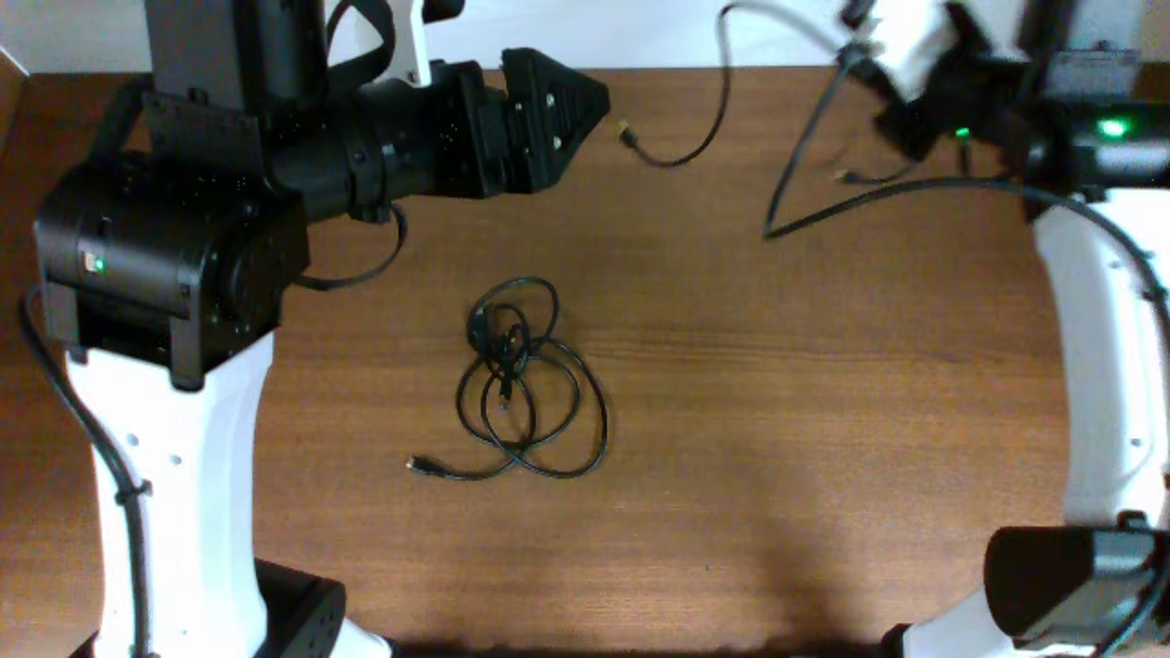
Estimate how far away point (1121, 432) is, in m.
0.42
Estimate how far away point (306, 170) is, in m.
0.37
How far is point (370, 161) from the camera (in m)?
0.39
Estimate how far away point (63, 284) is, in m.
0.31
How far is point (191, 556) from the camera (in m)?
0.35
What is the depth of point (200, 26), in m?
0.30
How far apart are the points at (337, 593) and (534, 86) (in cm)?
30.2
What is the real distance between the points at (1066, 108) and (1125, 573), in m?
0.25
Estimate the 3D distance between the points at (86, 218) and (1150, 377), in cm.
48.9
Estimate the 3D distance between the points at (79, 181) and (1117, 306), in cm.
48.5
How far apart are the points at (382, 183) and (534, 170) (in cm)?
7.3
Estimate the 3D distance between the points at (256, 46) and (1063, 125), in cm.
41.5
